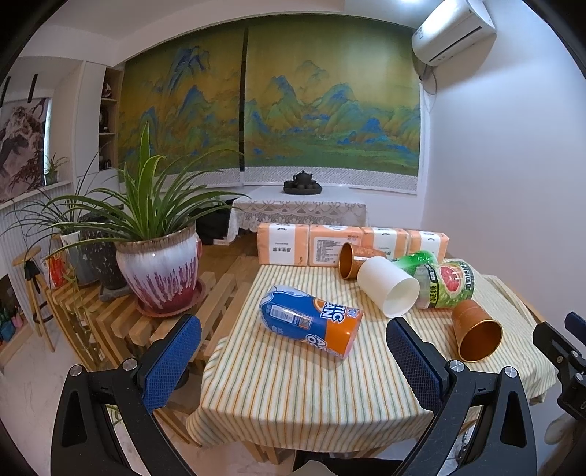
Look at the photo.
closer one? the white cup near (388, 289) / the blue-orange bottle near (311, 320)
The blue-orange bottle

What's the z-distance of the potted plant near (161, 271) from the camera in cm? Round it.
30 centimeters

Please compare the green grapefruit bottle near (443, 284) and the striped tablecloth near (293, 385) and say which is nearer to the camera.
The striped tablecloth

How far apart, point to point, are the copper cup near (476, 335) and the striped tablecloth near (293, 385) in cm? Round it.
28 centimeters

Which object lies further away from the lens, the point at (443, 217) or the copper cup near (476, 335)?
The point at (443, 217)

